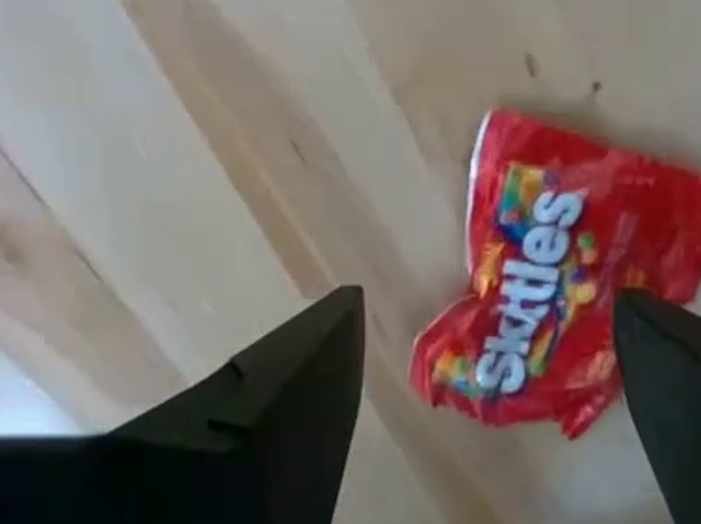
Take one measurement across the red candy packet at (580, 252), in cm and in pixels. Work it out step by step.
Real size ~ 7.8 cm
Opposite edges: (523, 422), (615, 149)
Apparent size = sqrt((615 - 523)**2 + (422 - 149)**2) = 288 px
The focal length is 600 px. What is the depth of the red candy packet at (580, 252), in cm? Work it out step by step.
Depth = focal length * real size / apparent size = 600 * 7.8 / 288 = 16.2 cm
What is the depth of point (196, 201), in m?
0.154
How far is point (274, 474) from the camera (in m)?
0.063
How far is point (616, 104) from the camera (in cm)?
14.9
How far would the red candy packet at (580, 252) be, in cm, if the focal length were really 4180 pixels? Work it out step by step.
Depth = focal length * real size / apparent size = 4180 * 7.8 / 288 = 113.2 cm
